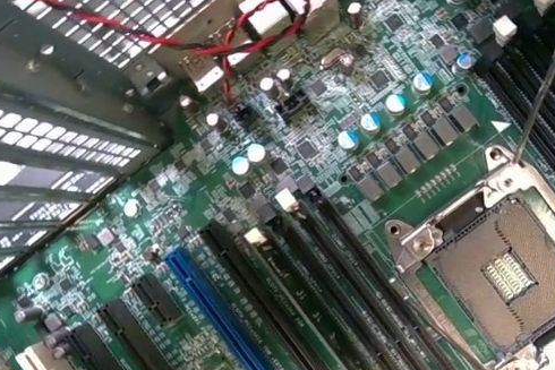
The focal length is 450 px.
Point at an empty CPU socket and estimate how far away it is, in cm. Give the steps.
Pixel: (507, 278)
Edge pixels: (470, 224), (551, 327)
Apparent span = sqrt((551 - 470)^2 + (327 - 224)^2) = 131 px
Actual span: about 5.8 cm
Depth = focal length * actual span / apparent span = 450 * 5.8 / 131 = 19.9 cm
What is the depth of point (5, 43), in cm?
12.6
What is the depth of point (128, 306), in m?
0.215
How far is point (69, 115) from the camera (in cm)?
14.3
